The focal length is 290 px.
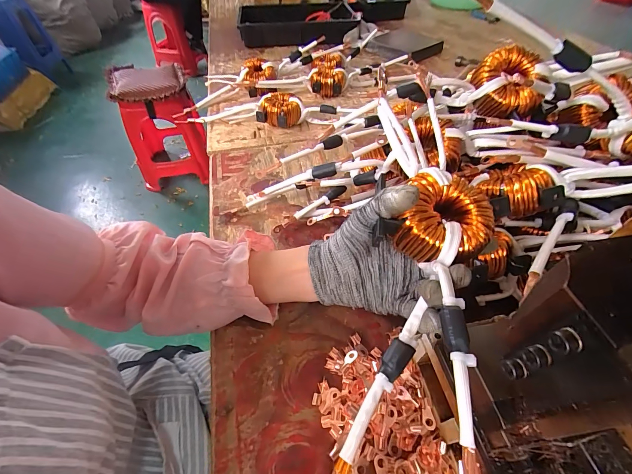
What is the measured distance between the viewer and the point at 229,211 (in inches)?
17.24

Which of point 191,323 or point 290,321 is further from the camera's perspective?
point 290,321

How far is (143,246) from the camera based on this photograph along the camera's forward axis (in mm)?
307

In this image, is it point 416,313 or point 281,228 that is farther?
point 281,228

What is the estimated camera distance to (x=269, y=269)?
0.293 m

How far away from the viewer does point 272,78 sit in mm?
663

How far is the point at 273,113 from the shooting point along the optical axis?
0.569m

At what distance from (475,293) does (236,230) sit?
1.039ft

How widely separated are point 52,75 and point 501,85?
2846 millimetres

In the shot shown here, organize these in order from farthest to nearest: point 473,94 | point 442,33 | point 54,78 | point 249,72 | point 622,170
point 54,78 > point 442,33 > point 249,72 > point 473,94 > point 622,170

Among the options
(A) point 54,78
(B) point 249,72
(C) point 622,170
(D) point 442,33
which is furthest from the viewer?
(A) point 54,78

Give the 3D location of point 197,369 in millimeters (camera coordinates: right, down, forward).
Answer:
(-159, 178, 394)

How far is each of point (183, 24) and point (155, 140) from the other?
1.110 meters

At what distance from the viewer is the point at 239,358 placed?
12.06 inches

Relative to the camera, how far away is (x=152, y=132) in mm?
1642

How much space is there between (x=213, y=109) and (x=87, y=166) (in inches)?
59.06

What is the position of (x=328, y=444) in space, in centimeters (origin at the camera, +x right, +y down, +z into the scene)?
(1.1, 18.3, 25.9)

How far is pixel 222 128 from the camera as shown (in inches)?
23.67

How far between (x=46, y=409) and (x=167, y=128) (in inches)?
69.21

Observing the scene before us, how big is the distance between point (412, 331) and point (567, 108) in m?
0.335

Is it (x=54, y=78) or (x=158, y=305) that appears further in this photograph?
(x=54, y=78)

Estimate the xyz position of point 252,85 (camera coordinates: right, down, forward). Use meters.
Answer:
(-0.141, -0.333, 0.646)

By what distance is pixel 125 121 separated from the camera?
4.135ft
